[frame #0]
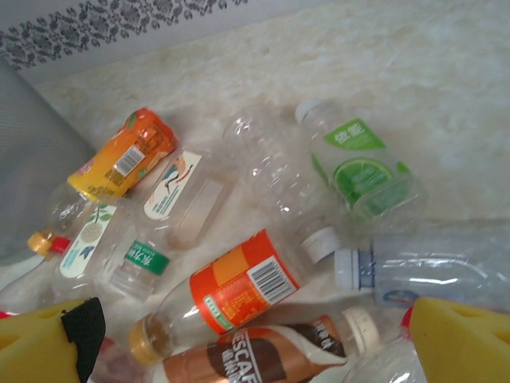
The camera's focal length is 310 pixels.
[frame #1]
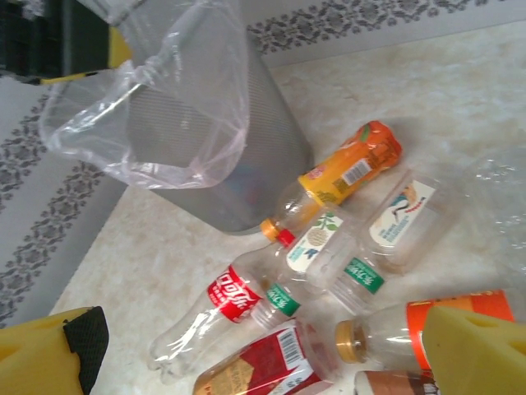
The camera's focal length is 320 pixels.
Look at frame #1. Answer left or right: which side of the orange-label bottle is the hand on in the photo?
left
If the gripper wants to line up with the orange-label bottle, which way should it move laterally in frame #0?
left
